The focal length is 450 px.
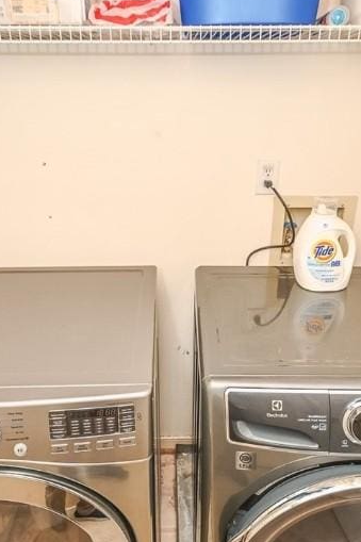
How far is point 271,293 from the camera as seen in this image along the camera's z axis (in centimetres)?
138

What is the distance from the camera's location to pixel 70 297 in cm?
136

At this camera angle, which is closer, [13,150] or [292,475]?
[292,475]

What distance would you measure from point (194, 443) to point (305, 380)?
2.82 feet

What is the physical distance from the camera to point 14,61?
4.40ft

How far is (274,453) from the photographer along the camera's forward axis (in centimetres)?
96

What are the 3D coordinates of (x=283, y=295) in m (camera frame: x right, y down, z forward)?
(0.31, 0.07, 1.37)

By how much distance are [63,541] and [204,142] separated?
117cm

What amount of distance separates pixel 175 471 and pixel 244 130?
131 centimetres

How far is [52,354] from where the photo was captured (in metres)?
1.08

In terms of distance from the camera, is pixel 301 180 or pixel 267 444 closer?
pixel 267 444

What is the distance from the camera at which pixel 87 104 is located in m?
1.40

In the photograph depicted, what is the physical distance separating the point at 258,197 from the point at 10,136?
2.71 ft

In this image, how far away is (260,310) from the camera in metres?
1.28

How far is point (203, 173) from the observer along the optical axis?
149 centimetres

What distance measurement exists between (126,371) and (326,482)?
0.47m

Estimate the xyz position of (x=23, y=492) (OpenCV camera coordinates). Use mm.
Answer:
(-325, 459, 960)

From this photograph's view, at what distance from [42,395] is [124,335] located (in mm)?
268

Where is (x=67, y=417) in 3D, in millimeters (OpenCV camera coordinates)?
(-229, 298, 936)

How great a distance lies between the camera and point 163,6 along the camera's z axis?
1.12 meters

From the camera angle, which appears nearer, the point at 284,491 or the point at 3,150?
the point at 284,491
